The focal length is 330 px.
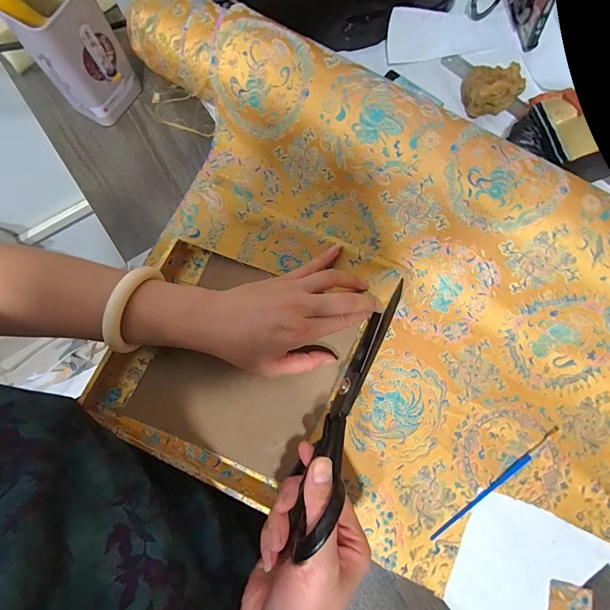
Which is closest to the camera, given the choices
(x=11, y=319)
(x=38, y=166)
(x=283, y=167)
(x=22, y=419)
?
(x=22, y=419)

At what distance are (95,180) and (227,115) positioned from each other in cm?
16.5

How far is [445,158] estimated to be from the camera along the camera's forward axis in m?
0.31

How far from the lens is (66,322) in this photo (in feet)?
0.91

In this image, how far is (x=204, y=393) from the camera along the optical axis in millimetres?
328

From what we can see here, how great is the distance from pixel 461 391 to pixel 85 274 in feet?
1.22

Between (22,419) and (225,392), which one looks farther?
(225,392)

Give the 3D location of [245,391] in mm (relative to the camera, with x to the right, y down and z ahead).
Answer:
(-59, 86, 329)

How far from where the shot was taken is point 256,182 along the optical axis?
1.255 ft

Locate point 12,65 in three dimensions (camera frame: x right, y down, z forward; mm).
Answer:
(-339, -278, 383)

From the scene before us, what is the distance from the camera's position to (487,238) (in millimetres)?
319

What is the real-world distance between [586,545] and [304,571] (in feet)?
0.95

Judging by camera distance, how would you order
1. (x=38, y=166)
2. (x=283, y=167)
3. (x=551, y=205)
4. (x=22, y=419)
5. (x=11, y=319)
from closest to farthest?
1. (x=22, y=419)
2. (x=11, y=319)
3. (x=551, y=205)
4. (x=283, y=167)
5. (x=38, y=166)

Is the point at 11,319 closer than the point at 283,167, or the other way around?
the point at 11,319

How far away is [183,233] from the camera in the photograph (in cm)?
33.6

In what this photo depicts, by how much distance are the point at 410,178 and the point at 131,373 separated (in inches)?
13.19

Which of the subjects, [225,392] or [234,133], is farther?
[234,133]

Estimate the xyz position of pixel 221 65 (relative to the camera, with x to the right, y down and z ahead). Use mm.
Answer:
(-84, -241, 333)

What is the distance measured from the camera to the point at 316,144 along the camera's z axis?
0.34m

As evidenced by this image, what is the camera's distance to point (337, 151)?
1.103 ft

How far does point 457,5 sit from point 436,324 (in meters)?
0.43

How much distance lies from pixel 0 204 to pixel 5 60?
0.935 ft

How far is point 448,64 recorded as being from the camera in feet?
1.40
